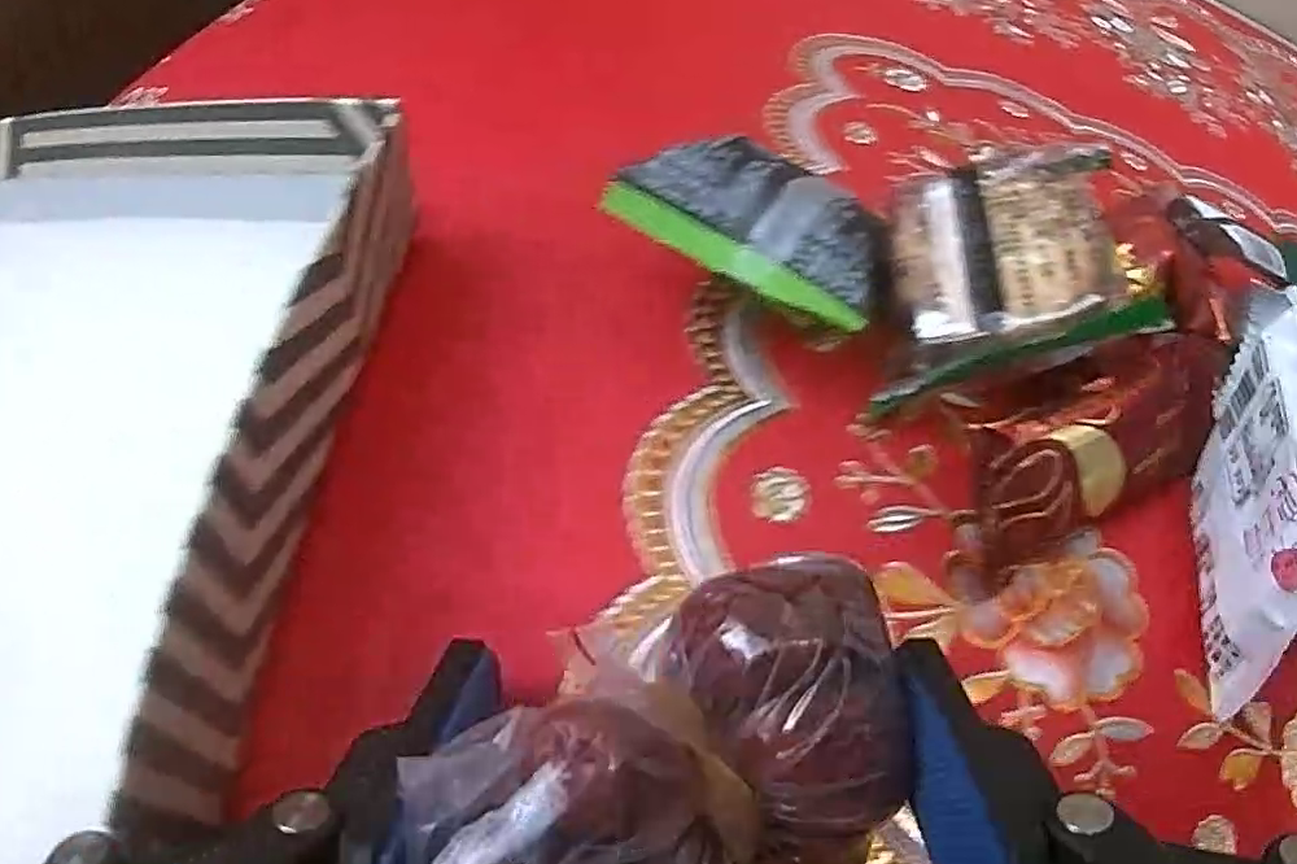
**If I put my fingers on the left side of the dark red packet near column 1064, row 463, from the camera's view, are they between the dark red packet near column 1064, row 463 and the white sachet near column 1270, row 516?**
no

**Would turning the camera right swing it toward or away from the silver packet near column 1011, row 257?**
toward

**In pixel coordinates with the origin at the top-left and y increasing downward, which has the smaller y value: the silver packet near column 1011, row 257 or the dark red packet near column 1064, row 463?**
the silver packet

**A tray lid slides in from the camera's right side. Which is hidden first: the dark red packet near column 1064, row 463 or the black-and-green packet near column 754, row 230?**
the dark red packet

